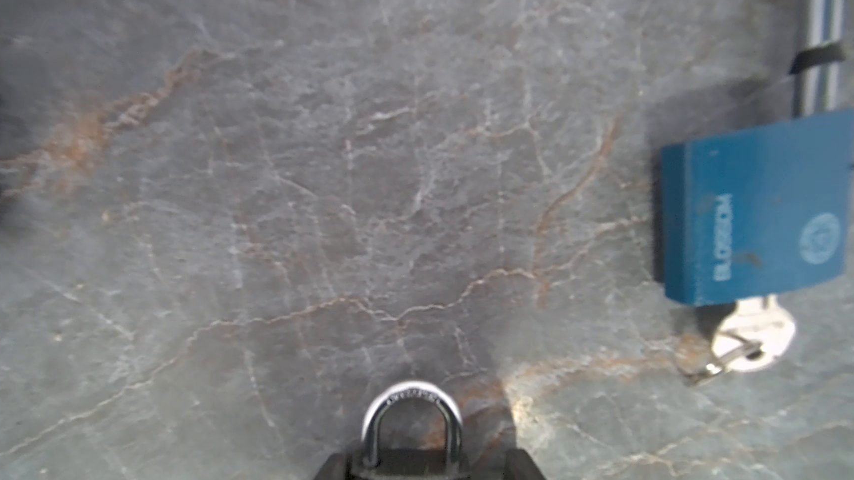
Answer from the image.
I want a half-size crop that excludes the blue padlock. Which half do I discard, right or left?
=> right
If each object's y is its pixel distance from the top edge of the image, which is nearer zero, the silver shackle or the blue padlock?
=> the blue padlock
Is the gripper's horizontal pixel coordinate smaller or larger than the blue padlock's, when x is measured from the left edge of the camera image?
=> smaller
